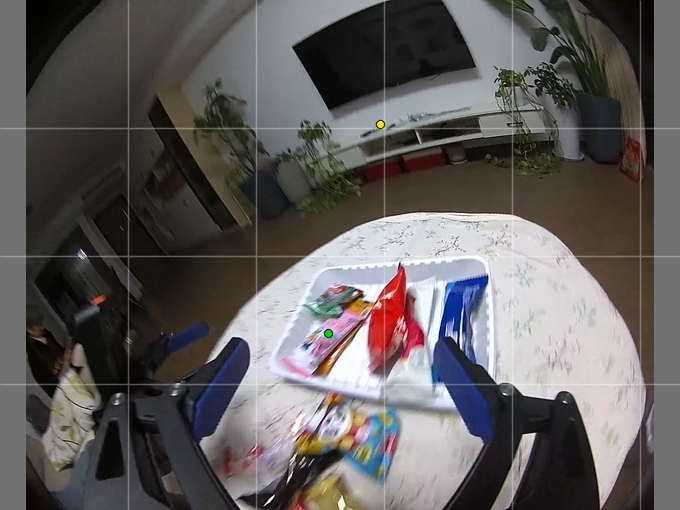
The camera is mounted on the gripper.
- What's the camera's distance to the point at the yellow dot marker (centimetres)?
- Around 175.3 cm
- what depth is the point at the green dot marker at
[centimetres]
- Around 29.9 cm
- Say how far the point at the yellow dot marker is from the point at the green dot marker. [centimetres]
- Around 200.8 cm
